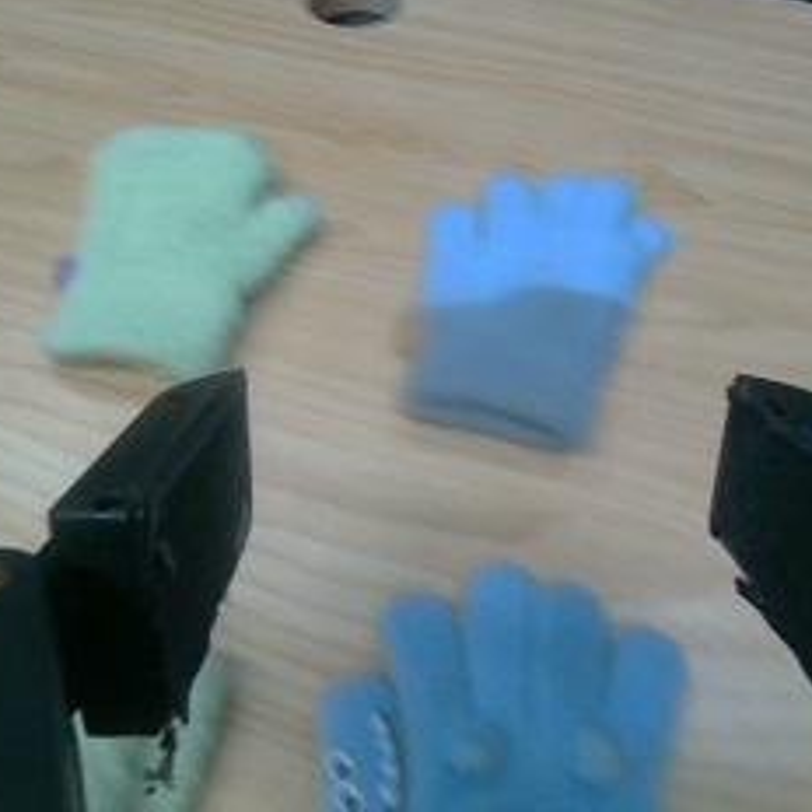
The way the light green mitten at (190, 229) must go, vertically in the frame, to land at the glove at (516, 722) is down.
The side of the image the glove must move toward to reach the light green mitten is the left.
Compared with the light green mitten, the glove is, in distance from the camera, closer.
